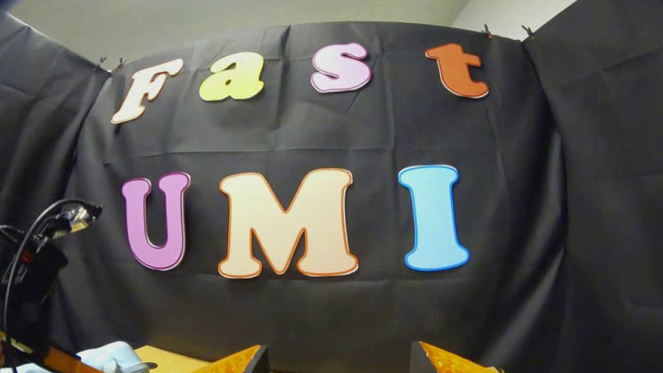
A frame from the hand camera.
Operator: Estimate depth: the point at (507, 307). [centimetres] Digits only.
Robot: 64.1
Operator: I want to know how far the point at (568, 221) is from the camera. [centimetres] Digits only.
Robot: 67.0
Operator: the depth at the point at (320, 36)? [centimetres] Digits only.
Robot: 93.0
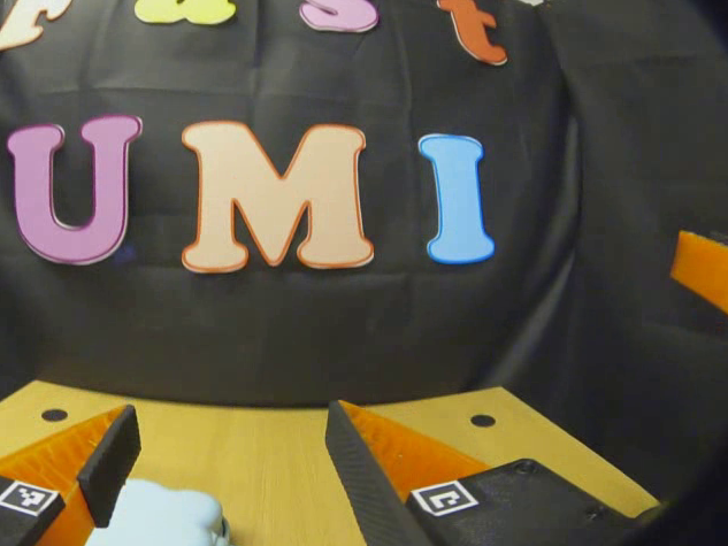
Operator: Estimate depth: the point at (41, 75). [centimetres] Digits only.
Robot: 41.7
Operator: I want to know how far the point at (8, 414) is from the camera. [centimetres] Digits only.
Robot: 38.8
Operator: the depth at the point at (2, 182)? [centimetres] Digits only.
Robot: 42.8
